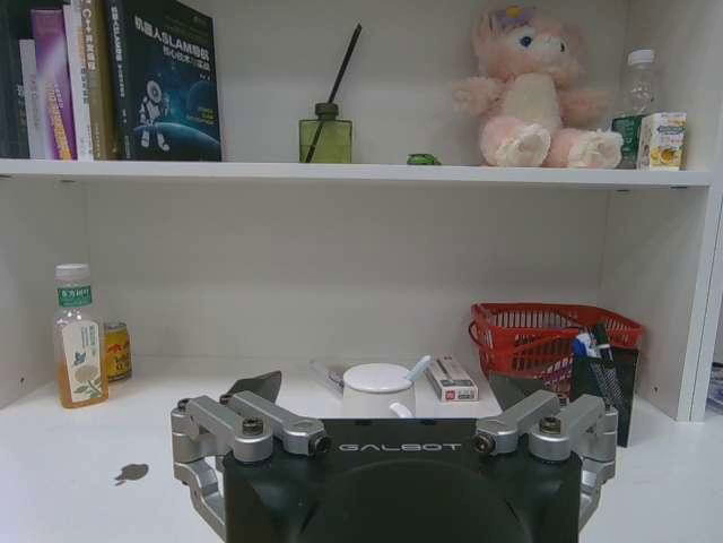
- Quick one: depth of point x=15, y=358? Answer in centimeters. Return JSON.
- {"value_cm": 63.0}
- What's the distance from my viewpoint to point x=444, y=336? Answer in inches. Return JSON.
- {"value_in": 32.4}
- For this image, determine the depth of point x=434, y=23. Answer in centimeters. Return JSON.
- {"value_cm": 73.0}
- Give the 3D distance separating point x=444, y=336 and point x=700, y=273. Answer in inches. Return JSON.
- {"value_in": 15.7}
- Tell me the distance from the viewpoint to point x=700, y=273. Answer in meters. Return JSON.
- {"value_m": 0.573}
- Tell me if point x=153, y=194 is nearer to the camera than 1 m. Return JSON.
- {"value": true}
